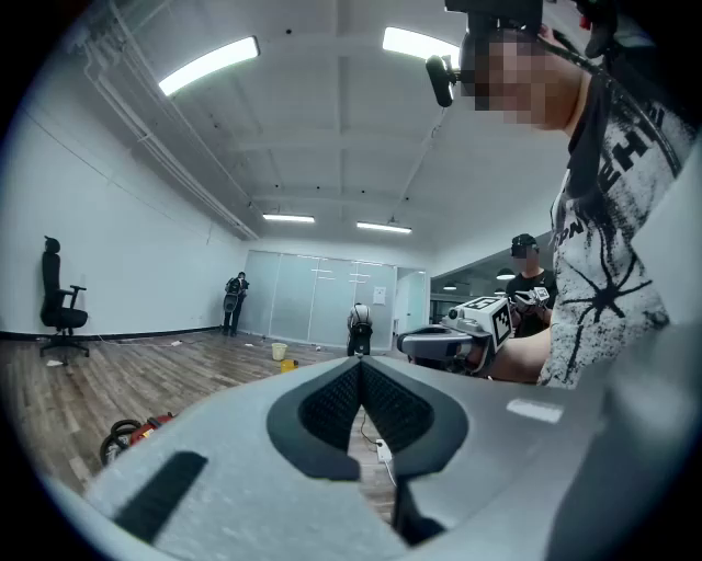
Operator: Distance of the surface at 348,312 from camera < 8 metres?
Robot: yes
Operator: When you look at this picture and think about how far things are from the camera, which would you say is nearer, the surface at 268,204 or the surface at 393,184?
Robot: the surface at 393,184
Operator: Q: distance between the surface at 421,129 and the surface at 348,312 in metres? Round it.
Robot: around 4.4 metres
Operator: Along the viewing direction, how far away is the surface at 421,129 in metres? Round it.
Robot: around 2.1 metres
